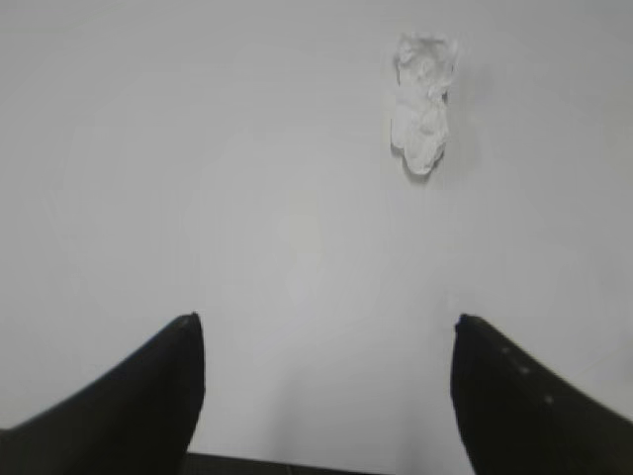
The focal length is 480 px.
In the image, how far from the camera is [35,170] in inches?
13.41

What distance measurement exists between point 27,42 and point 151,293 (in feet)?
0.733

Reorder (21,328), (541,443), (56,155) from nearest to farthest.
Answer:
1. (541,443)
2. (21,328)
3. (56,155)

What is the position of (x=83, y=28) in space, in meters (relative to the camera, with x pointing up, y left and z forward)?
(0.150, 0.181, 0.375)

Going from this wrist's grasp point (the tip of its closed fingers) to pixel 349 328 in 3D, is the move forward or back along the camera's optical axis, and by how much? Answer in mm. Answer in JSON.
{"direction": "forward", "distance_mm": 186}

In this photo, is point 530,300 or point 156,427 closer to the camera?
point 156,427

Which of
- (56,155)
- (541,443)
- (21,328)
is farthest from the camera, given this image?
(56,155)

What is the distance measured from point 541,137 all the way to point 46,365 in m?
0.359

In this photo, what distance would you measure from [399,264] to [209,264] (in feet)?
0.409

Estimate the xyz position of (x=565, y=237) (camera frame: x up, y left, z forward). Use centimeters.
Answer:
(-0.9, -16.2, 32.2)

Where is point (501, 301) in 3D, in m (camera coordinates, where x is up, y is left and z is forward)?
(-0.049, -0.116, 0.310)

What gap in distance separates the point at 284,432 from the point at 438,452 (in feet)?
0.297

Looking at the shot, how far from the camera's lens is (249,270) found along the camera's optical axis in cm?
31.8

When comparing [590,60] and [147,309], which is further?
[590,60]

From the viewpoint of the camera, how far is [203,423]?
29.1cm

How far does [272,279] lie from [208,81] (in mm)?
157

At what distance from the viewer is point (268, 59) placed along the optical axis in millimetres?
365

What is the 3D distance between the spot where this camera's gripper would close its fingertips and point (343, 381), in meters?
0.188

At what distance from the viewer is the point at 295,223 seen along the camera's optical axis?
0.328m

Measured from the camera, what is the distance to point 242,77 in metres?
0.361

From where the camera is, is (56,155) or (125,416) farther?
(56,155)

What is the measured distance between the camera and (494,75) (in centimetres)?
35.9

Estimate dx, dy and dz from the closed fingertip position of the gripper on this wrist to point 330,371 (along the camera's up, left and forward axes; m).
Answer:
(-0.058, -0.005, 0.178)

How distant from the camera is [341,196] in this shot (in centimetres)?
33.3

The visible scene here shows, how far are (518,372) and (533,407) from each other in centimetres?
1.1

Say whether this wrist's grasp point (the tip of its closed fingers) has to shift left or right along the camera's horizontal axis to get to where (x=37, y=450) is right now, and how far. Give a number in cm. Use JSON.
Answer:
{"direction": "left", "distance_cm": 4.0}

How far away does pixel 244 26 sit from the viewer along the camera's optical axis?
1.228 feet
